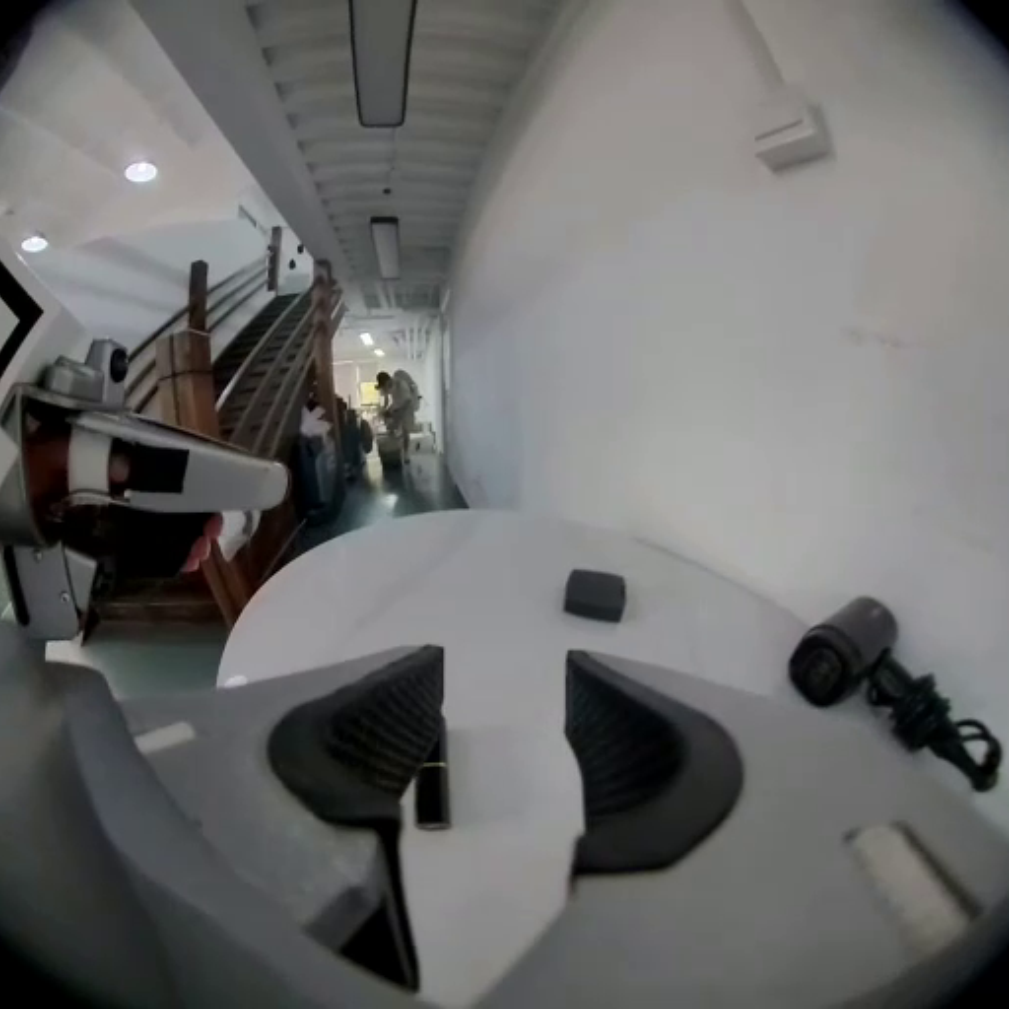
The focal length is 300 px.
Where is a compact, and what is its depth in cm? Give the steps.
Location: (598, 596)
Edge pixels: (566, 591), (625, 600)
Span in the image = sqrt((625 - 566)**2 + (600 - 591)**2) = 60 px
Actual span ~ 6.4 cm
Distance = focal length * actual span / span in the image = 300 * 6.4 / 60 = 32.0 cm
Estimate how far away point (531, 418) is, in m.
1.026
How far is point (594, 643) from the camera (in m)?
0.270
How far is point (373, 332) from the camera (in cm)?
288.6
